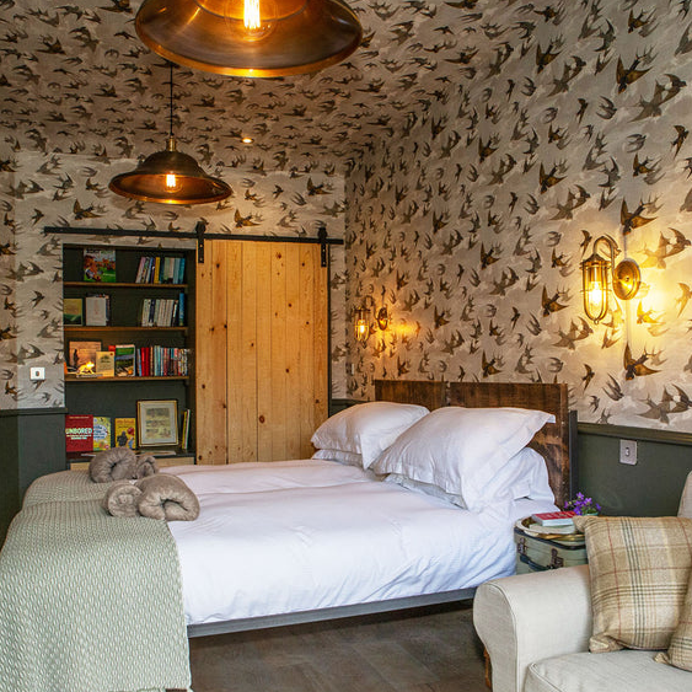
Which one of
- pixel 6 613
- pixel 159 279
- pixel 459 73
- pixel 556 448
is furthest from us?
pixel 159 279

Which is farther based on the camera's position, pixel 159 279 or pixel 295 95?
pixel 159 279

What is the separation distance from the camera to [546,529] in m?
2.80

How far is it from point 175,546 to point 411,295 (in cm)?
268

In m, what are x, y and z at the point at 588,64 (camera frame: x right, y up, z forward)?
(1.05, 1.22, 3.07)

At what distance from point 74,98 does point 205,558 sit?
3.13m

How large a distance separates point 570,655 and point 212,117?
389 centimetres

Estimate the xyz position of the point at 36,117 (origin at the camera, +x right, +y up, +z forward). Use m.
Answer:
(-2.01, 1.49, 4.60)

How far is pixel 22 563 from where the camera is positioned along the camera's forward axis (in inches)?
87.6

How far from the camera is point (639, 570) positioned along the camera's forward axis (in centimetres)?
191

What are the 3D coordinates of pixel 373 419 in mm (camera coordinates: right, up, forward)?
(156, -425, 4079)

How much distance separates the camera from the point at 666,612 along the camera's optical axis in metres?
1.84

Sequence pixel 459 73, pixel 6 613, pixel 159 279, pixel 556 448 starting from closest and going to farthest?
pixel 6 613 < pixel 556 448 < pixel 459 73 < pixel 159 279

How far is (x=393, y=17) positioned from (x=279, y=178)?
8.27 feet

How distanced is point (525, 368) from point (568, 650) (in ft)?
5.74

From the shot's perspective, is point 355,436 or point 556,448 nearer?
point 556,448

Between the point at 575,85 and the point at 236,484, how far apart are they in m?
2.50

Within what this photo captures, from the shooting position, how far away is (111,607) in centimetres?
224

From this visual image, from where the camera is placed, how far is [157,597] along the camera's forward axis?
231 centimetres

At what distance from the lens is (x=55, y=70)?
3.89 m

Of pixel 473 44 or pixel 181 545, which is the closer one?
pixel 181 545

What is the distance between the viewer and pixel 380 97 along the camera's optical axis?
431 centimetres

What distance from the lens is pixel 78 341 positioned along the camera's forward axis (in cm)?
545
